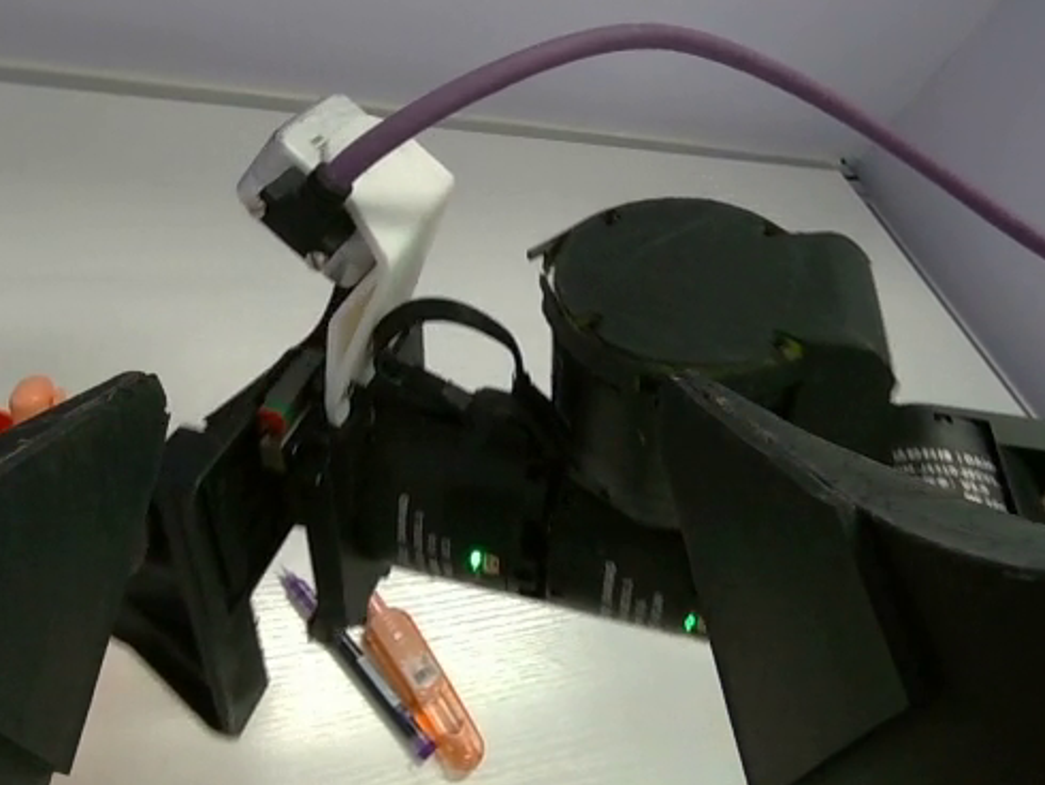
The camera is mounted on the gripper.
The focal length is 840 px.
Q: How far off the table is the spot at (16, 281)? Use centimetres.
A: 0.0cm.
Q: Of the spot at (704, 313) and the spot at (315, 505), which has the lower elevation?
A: The spot at (315, 505).
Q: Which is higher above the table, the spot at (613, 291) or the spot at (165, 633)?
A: The spot at (613, 291).
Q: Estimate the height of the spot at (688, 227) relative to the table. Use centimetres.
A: 33.5cm.
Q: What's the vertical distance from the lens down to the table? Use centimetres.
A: 43.5cm.
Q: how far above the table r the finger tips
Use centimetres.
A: 31.8cm.
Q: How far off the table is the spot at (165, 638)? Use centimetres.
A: 20.7cm.
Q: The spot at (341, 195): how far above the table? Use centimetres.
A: 30.9cm.
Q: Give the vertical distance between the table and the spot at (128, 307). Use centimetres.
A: 0.0cm.
